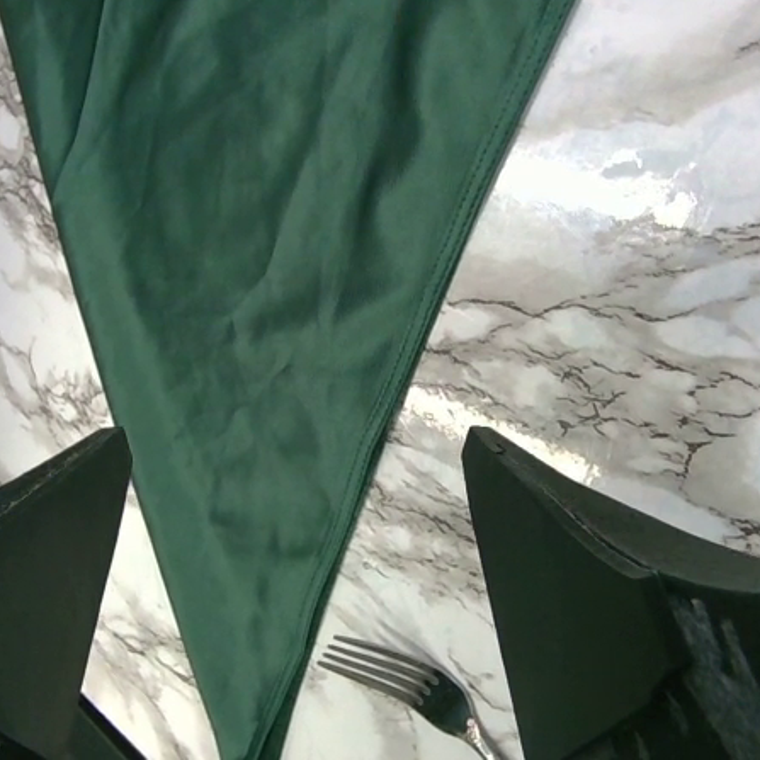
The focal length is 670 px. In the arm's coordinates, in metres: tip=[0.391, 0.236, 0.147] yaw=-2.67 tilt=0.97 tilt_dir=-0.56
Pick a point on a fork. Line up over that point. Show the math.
Fork: pixel (378, 667)
Going straight down, the gripper lands at: (507, 383)
Offset right in the picture ≈ -0.060 m
Offset up in the picture ≈ -0.135 m
Picture right, in the arm's axes = (cos(yaw), sin(yaw)) = (cos(-2.67), sin(-2.67)) = (-0.891, -0.454)
Picture up, in the arm's axes = (-sin(yaw), cos(yaw)) = (0.454, -0.891)
Move = offset right × picture right + offset up × picture up = -0.060 × (-0.891, -0.454) + (-0.135) × (0.454, -0.891) = (-0.008, 0.148) m
New position = tip + move = (0.391, 0.236) + (-0.008, 0.148) = (0.383, 0.384) m
Length of the move = √((-0.008)² + 0.148²) = 0.148 m
Lined up before the move (within 0.02 m)? 0.148 ≥ 0.02, so no
